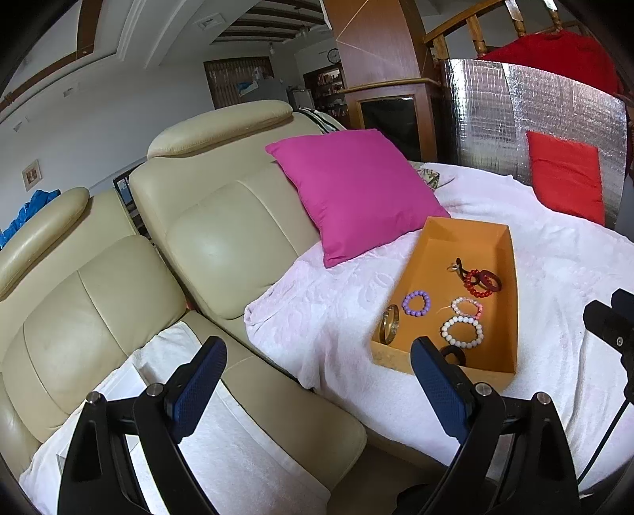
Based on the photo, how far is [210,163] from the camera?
59.6cm

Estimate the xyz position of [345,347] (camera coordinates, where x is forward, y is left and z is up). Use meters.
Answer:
(0.387, -0.048, -0.124)

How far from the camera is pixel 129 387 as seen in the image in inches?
12.57

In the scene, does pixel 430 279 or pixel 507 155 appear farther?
pixel 507 155

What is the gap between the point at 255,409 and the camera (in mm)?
315

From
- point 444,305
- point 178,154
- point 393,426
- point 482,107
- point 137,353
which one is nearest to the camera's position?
point 393,426

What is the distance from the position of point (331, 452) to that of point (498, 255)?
0.502 m

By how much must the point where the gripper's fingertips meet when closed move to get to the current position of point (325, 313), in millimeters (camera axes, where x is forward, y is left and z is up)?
(316, -18, -42)

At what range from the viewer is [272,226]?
0.570 metres

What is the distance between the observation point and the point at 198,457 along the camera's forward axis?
0.240 metres

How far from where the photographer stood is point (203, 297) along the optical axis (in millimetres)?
530

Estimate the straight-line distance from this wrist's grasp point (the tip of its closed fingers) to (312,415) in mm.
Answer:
258

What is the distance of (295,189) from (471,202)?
1.820ft

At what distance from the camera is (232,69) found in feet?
10.651

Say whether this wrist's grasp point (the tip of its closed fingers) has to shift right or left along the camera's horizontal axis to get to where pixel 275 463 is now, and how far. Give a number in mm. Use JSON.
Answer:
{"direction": "left", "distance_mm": 53}

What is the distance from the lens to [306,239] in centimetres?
60.6

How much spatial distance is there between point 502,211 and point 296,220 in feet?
2.078

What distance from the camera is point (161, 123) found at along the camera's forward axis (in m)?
2.762

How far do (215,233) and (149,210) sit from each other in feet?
0.785

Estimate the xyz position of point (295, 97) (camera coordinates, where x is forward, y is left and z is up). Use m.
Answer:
(3.862, 0.417, 3.417)

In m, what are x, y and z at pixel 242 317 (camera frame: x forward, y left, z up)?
(0.540, 0.171, -0.106)

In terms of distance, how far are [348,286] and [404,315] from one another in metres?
0.139

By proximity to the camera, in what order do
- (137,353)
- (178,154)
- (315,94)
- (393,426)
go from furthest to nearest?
(315,94) → (178,154) → (137,353) → (393,426)

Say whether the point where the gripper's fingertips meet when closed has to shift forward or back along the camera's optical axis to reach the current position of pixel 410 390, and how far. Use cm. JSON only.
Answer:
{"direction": "forward", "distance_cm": 16.8}

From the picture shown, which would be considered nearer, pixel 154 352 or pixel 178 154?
pixel 154 352

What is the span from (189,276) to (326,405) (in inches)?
16.31

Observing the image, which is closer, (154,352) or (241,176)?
(154,352)
